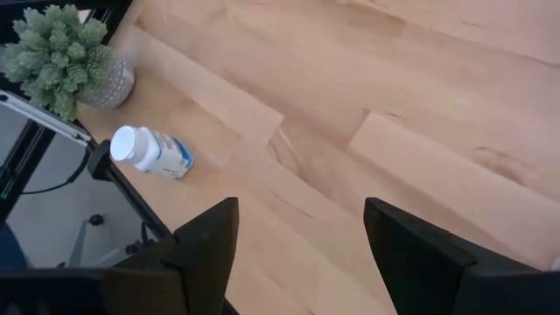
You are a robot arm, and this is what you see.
Q1. quick check: the white bottle left or right of the tool tip
A1. Left.

Q2. What's the approach distance from the fingertips to the plant (mm)?
A2. Approximately 273 mm.

Q3. Determine if the end effector, advanced 110 mm along its pointing direction, would still be short of the white bottle. True or false?
A3. True.

Q4. Please say whether the plant lies to the right of the robot's hand. True or false?
A4. False.

